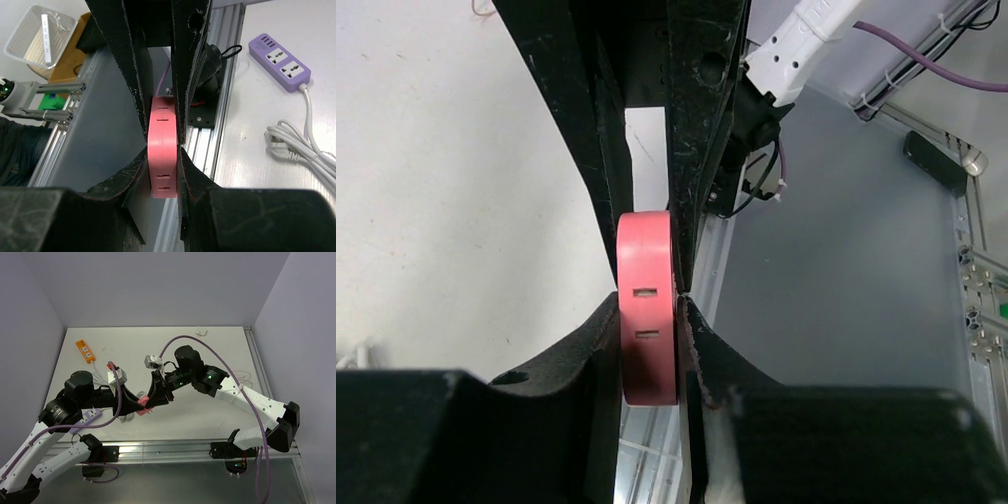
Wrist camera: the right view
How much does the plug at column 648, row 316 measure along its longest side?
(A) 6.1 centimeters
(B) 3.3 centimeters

A

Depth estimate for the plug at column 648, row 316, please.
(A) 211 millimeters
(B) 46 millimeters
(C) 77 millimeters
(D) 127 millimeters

D

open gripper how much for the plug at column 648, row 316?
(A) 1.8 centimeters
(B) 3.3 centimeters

A

